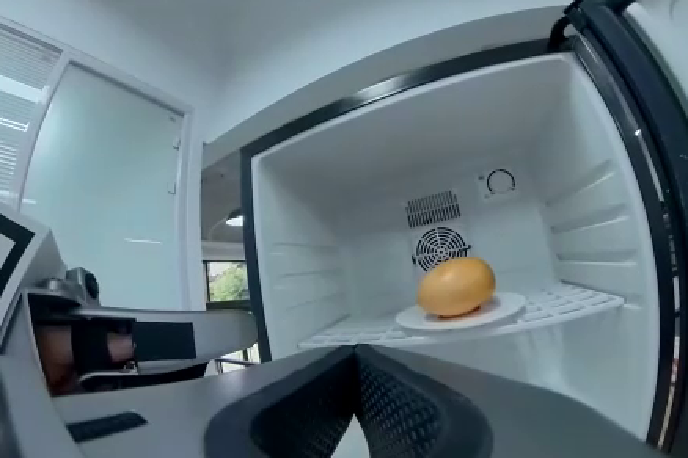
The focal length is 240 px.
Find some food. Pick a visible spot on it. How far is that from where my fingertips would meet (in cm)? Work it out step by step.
Where the fingertips would meet: pixel (344, 339), depth ≈ 10.7 cm
Food: pixel (457, 286), depth ≈ 23.8 cm
Ahead = object depth − fingertip depth = 23.8 − 10.7 = 13.1 cm
Right of the fingertips ≈ 11.2 cm
Down from the fingertips ≈ 0.9 cm
Total distance = √(ahead² + right² + down²) = √(13.1² + 11.2² + 0.9²) = 17.3 cm
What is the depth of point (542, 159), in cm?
27.4
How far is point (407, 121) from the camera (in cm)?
24.6
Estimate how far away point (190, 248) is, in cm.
131.9
